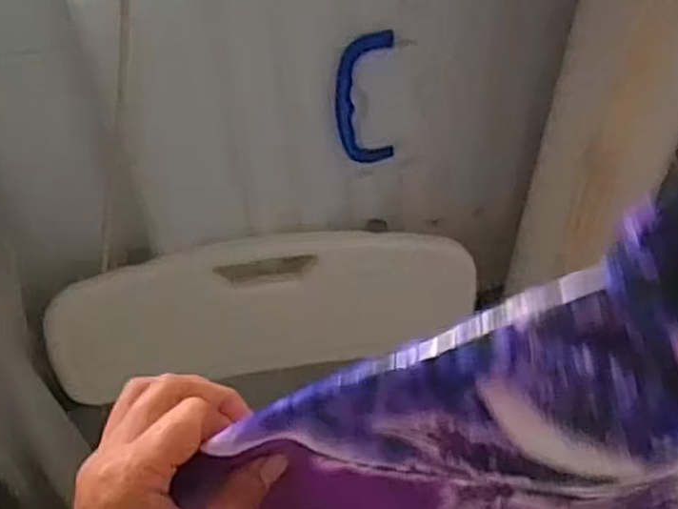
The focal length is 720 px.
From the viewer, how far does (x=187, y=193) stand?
0.66 m

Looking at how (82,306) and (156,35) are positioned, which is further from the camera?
(82,306)

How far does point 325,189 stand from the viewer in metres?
0.71

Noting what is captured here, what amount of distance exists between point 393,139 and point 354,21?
0.13m

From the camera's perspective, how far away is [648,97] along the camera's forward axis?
539mm

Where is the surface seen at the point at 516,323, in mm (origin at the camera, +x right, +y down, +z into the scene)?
(49, 19, 200)

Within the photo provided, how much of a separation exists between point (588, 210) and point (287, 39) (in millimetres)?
282

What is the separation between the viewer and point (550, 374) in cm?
19.9

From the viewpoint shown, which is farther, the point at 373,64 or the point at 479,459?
the point at 373,64

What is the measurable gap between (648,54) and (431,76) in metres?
0.19

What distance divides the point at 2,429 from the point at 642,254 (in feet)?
1.98

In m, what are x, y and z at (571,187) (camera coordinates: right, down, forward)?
(0.195, -0.056, 0.607)

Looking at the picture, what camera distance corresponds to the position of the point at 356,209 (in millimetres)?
729

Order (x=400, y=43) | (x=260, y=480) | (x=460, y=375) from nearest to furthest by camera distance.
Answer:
1. (x=460, y=375)
2. (x=260, y=480)
3. (x=400, y=43)

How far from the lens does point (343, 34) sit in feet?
1.97

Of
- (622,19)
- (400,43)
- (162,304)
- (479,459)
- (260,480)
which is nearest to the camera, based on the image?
(479,459)

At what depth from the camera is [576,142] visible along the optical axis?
1.920 feet

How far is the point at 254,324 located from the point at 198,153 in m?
0.20

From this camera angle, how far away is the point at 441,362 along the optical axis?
8.51 inches

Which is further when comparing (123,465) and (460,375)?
(123,465)

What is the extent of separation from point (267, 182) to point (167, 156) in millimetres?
103

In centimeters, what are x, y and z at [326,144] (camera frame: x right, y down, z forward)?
(-1.2, -10.2, 67.1)

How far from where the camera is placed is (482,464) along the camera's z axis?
24.5 cm
